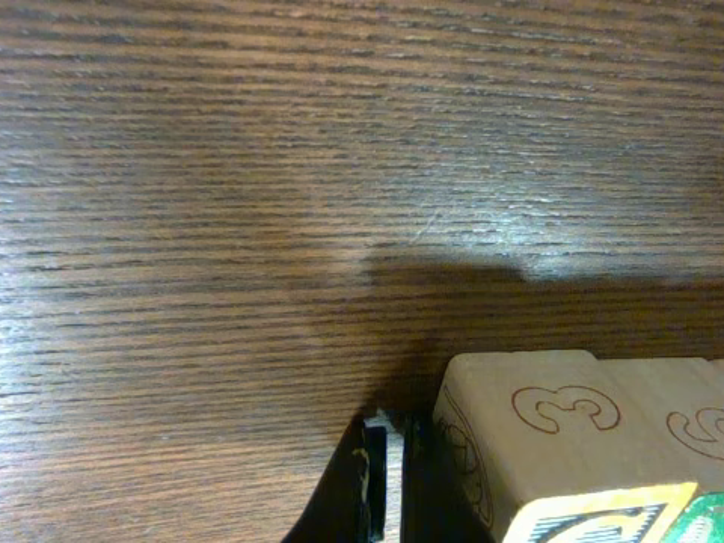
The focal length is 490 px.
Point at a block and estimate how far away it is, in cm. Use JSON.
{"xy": [564, 468], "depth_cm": 7.2}
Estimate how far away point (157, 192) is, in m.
0.065
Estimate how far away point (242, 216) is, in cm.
6.9
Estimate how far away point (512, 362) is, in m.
0.091
